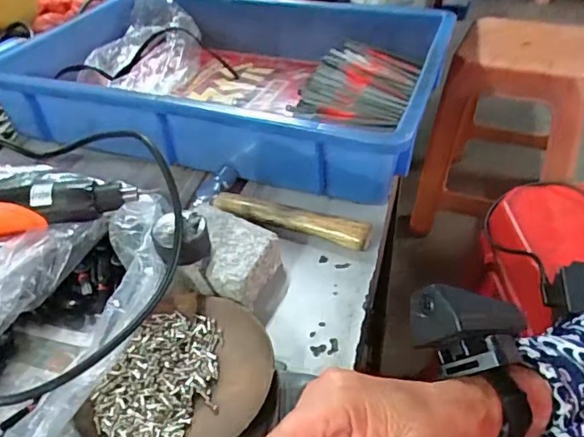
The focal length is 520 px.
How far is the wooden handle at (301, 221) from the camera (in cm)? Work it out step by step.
Edges: (212, 202), (369, 238)
Real size ≈ 13.1 cm
Apparent size = √((369 − 212)² + (238 − 202)²) = 161 px
Depth = focal length × real size ÷ apparent size = 520 × 13.1 ÷ 161 = 42.3 cm
